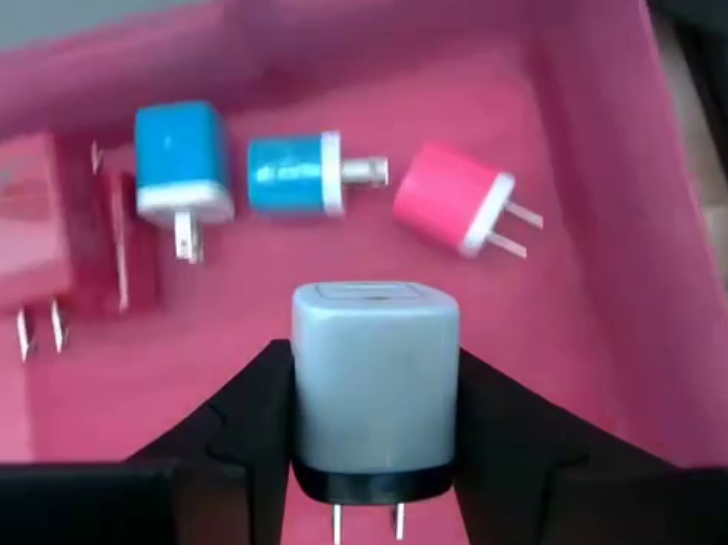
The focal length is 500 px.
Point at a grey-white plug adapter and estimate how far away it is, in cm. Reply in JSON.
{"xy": [375, 373], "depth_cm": 8.1}
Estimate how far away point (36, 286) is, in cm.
16.1
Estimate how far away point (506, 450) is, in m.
0.07
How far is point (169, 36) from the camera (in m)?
0.16
